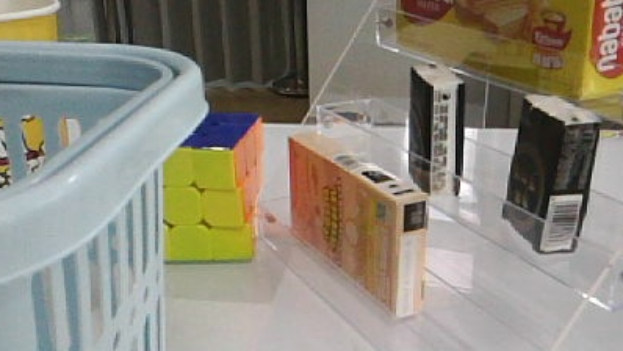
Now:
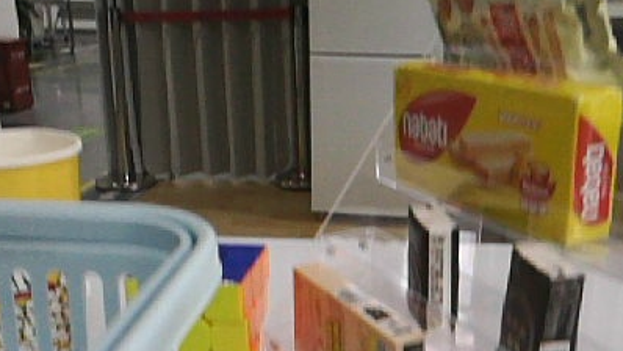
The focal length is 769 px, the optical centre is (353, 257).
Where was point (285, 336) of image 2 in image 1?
[281, 208]
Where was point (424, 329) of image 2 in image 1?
[427, 193]
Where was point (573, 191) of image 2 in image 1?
[590, 39]
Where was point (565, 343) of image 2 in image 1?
[577, 196]
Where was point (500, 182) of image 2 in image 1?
[510, 36]
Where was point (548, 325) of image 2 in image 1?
[560, 176]
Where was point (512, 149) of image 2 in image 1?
out of view
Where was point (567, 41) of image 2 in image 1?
out of view
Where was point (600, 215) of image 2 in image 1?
[617, 66]
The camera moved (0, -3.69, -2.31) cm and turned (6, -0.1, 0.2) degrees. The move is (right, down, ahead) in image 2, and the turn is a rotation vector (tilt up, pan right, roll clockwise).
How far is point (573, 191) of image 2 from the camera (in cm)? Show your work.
In image 1: (590, 39)
Lens distortion: small
Without the rotation = (590, 39) rotated by (-6, 0.1, -0.2) degrees = (585, 123)
Parallax in y = 123 - 191 = -68 px
Pixels from centre = 123 - 257 = -134 px
Depth = (focal length * move down - pixels from centre * move ahead) / parallax = (769 * (-3.69) - (-134) * (-2.31)) / (-68) = (-2837.61 - 309.54) / (-68) = -3147.15 / (-68) = 46.3 cm
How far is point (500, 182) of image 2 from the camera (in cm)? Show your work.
In image 1: (510, 36)
Lens distortion: small
Without the rotation = (510, 36) rotated by (-6, 0.1, -0.2) degrees = (507, 120)
Parallax in y = 120 - 182 = -62 px
Pixels from centre = 120 - 257 = -137 px
Depth = (focal length * move down - pixels from centre * move ahead) / parallax = (769 * (-3.69) - (-137) * (-2.31)) / (-62) = (-2837.61 - 316.47) / (-62) = -3154.08 / (-62) = 50.9 cm
